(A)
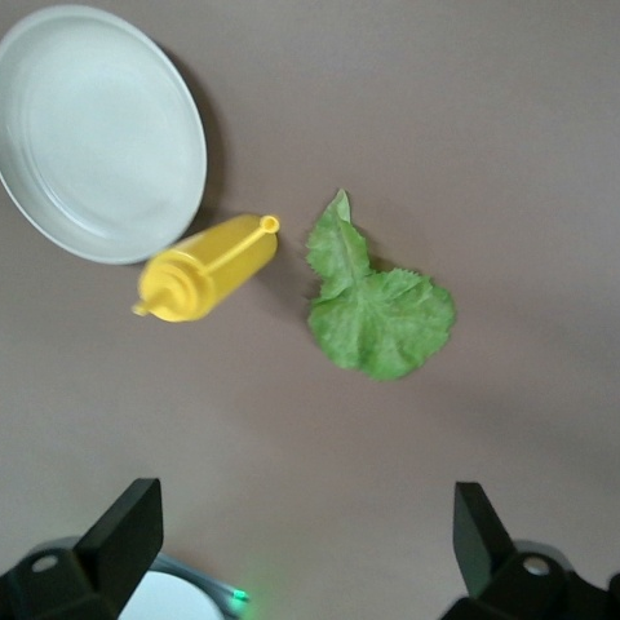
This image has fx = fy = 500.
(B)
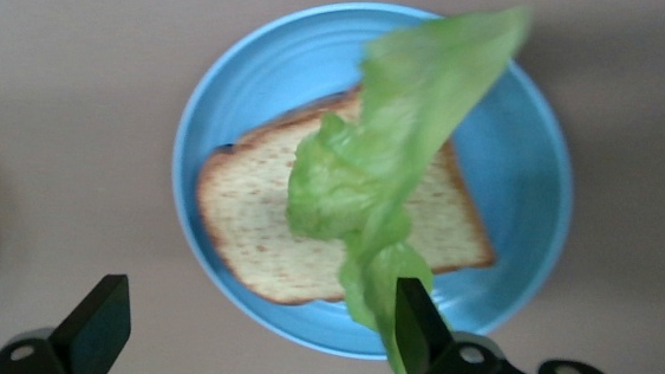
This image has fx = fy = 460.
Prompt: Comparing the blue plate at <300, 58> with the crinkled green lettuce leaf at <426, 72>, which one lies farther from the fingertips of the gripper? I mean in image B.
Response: the blue plate

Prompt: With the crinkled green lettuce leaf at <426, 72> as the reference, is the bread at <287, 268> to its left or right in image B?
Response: left

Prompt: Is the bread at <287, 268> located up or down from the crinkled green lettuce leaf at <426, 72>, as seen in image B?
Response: down

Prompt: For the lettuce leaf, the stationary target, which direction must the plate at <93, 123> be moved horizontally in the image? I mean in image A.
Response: right

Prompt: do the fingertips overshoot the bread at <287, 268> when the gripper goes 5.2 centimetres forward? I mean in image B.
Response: no

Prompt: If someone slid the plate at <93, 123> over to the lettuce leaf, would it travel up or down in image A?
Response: down

